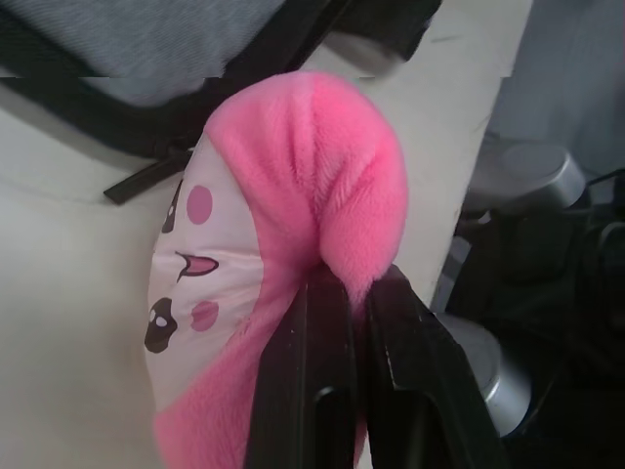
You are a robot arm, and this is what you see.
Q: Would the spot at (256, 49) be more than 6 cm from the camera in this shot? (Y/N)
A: Y
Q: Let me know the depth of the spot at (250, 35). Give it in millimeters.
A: 123
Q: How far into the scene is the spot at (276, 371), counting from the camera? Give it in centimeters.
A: 6.1
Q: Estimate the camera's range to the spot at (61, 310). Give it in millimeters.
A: 108
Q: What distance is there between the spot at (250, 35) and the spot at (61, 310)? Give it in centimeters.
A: 10.1
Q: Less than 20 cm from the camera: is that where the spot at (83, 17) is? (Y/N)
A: Y
